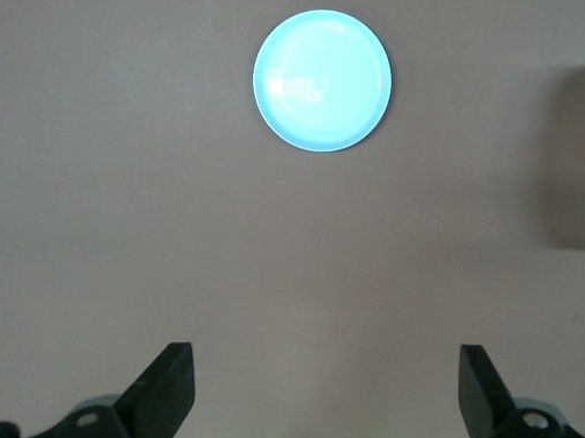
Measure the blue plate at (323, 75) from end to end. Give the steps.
Real size ≈ 18.4 cm
Endpoints: (322, 11), (322, 150)
Size in pixels = 150 - 11 = 139 px
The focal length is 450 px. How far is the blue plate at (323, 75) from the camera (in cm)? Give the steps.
Distance = focal length × real size / size in pixels = 450 × 18.4 / 139 = 59.6 cm
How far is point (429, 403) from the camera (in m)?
0.696
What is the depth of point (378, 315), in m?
0.674
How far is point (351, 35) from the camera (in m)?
0.601
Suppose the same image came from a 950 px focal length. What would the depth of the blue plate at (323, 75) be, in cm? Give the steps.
Distance = focal length × real size / size in pixels = 950 × 18.4 / 139 = 125.8 cm
